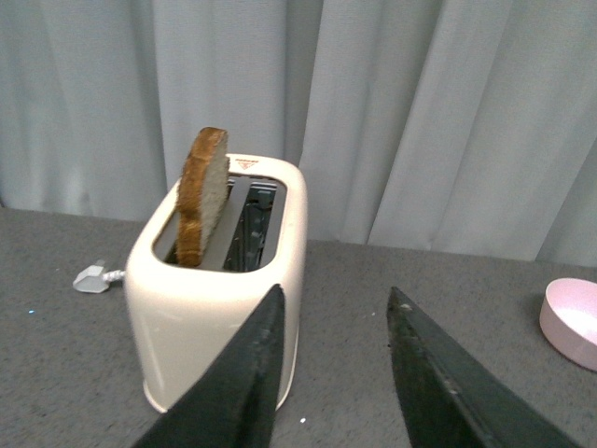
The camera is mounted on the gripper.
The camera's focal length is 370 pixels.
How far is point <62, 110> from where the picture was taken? approx. 50 cm
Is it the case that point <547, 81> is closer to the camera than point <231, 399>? no
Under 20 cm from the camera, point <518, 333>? no
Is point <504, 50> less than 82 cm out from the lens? yes
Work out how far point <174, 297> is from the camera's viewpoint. approx. 24 cm
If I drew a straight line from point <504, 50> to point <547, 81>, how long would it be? approx. 6 cm
